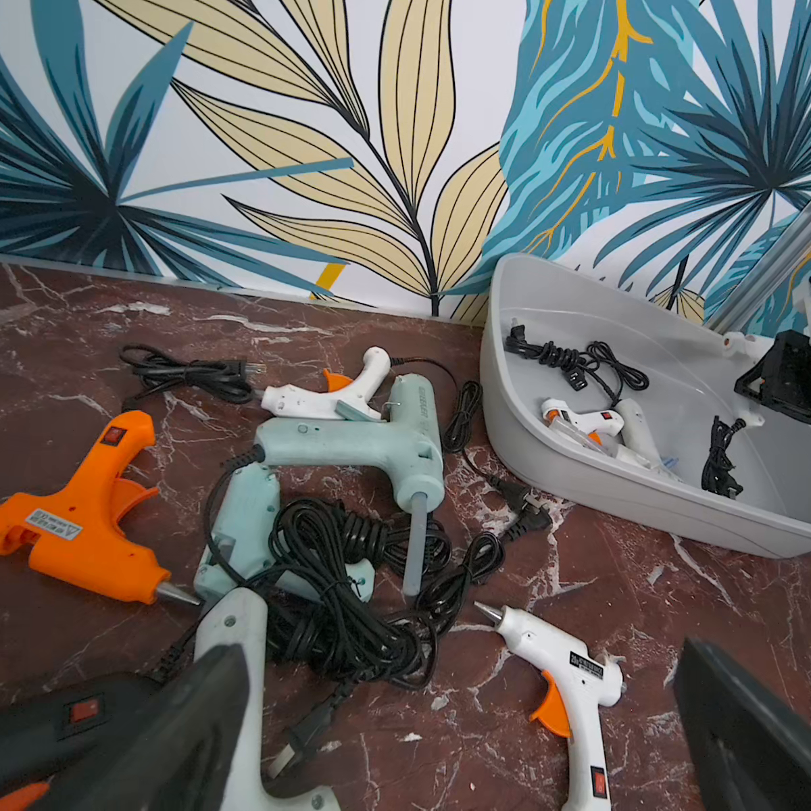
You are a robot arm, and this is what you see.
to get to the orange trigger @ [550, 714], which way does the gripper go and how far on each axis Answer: right 64 mm / down 245 mm / forward 134 mm
